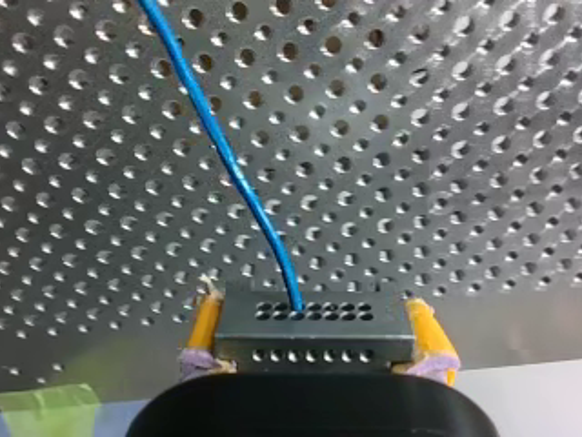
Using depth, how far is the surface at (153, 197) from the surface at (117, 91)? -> 58 mm
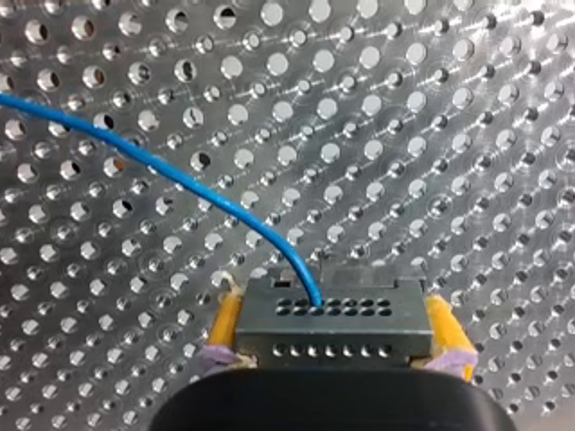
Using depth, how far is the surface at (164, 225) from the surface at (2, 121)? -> 83 mm
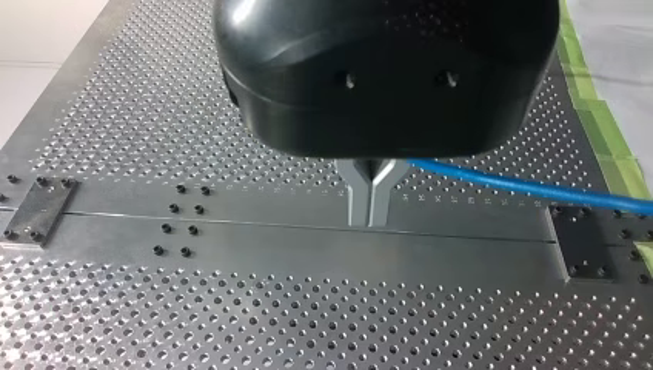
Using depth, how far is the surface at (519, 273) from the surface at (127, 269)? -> 424 mm
